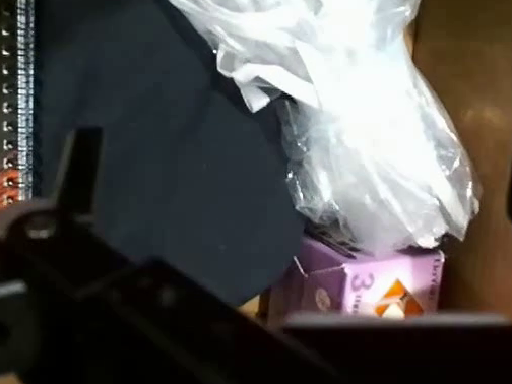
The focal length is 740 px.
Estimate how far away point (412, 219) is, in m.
0.339
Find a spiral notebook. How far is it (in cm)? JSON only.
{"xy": [9, 9], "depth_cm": 31.0}
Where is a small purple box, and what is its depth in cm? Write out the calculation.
Position in the image: (338, 281)
Endpoints: (281, 279), (441, 271)
Span in the image = sqrt((441 - 281)**2 + (279 - 271)**2) = 160 px
Physical span ~ 7.8 cm
Depth = focal length * physical span / span in the image = 740 * 7.8 / 160 = 36.1 cm
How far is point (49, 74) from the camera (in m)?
0.323
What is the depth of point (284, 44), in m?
0.319
